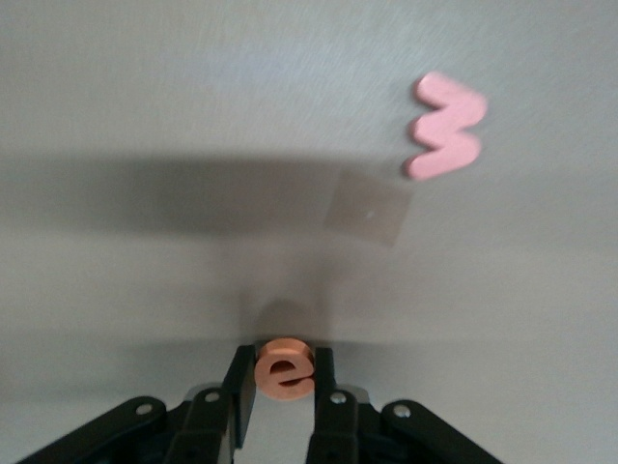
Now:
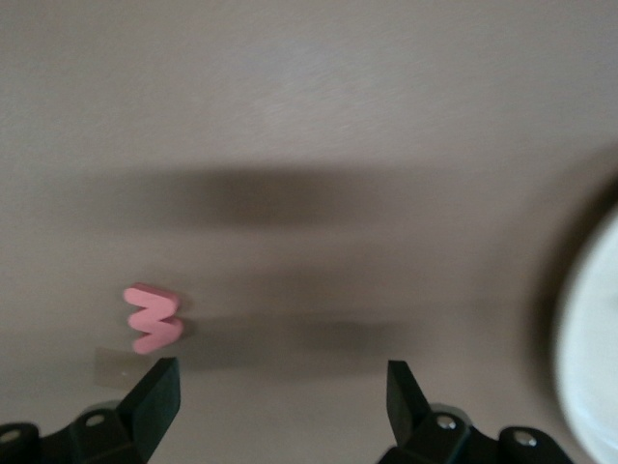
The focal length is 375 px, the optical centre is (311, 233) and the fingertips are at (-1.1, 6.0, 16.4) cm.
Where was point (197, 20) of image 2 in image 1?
out of view
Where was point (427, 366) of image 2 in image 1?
out of view
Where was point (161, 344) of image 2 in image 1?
[451, 165]
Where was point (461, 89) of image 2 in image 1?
out of view
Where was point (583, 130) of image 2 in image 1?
out of view
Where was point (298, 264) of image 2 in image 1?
out of view
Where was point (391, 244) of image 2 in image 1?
out of view
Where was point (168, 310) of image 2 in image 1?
[474, 114]
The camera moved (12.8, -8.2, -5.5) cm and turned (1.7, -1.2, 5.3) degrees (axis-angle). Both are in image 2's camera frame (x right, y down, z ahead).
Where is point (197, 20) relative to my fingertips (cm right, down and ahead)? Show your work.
In image 1: out of view, so can't triangulate
Estimated depth: about 16.5 cm
Right of the camera: about -5.1 cm
Down from the camera: about -9.5 cm
From the fingertips = (right, down, depth) - fingertips = (-5.1, -9.5, 16.5) - (-1.1, 6.0, 16.4) = (-4.0, -15.5, 0.1) cm
Would the fingertips close on that exact spot? no
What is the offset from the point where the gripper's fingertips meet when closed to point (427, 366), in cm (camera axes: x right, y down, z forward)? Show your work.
In image 1: out of view, so can't triangulate
Estimated depth: about 20.4 cm
Right of the camera = (x - centre x) * depth / focal length = (427 - 311) * 20.4 / 375 = 6.3 cm
Down from the camera = (y - centre y) * depth / focal length = (366 - 233) * 20.4 / 375 = 7.2 cm
From the fingertips = (right, down, depth) - fingertips = (6.3, 7.2, 20.4) - (-1.1, 6.0, 16.4) = (7.4, 1.2, 4.0) cm
Would the fingertips close on that exact spot? no
